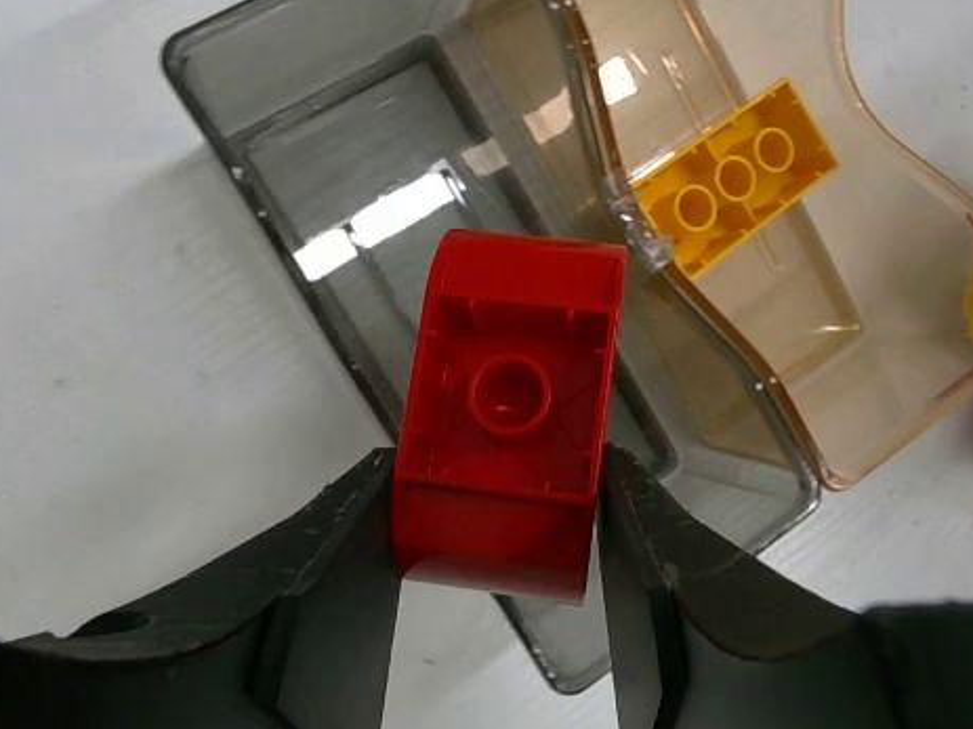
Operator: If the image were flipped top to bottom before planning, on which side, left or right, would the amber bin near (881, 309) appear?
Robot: Right
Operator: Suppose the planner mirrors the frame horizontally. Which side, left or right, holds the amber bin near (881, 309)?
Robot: Left
